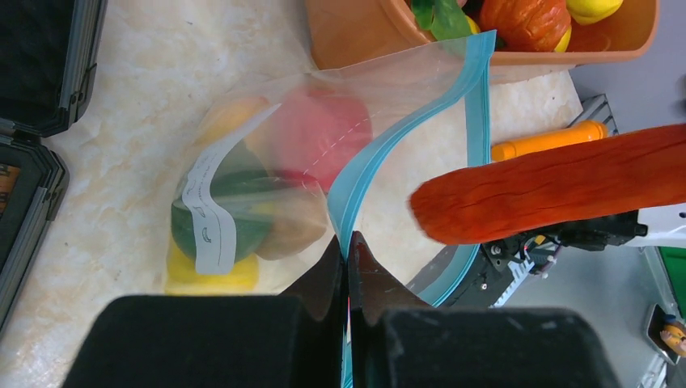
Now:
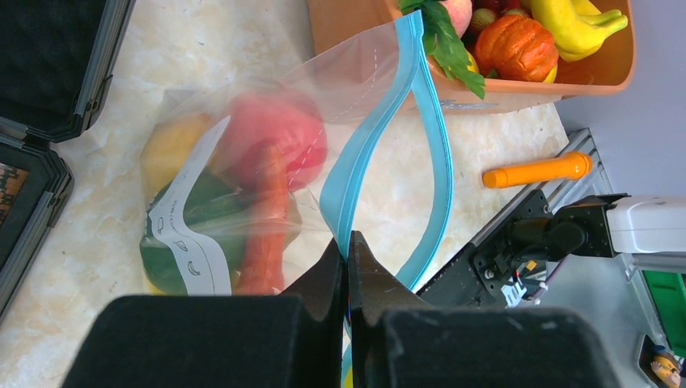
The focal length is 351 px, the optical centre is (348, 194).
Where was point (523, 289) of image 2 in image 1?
[531, 264]
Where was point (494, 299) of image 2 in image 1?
[500, 274]
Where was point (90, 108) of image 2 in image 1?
[75, 101]
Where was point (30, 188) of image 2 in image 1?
[23, 185]
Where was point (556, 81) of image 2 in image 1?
[569, 49]
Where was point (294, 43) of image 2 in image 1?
[287, 17]
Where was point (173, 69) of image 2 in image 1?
[162, 52]
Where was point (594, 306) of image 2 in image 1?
[604, 278]
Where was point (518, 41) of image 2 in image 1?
[526, 6]
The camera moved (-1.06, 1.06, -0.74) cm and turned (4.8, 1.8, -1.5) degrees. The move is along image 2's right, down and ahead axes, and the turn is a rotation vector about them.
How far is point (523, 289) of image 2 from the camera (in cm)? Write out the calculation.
Match in image 1: (531, 264)
Lens distortion: small
With the camera's turn undone = (531, 264) rotated by (-4.8, -1.8, 1.5) degrees = (519, 298)
Parallax in y = 298 - 289 = 9 px, too small to triangulate
Depth ≈ 54.0 cm
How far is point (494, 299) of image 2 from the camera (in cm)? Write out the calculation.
Match in image 1: (500, 274)
Lens distortion: small
With the camera's turn undone = (500, 274) rotated by (-4.8, -1.8, 1.5) degrees = (488, 308)
Parallax in y = 308 - 299 = 9 px, too small to triangulate
Depth ≈ 49.5 cm
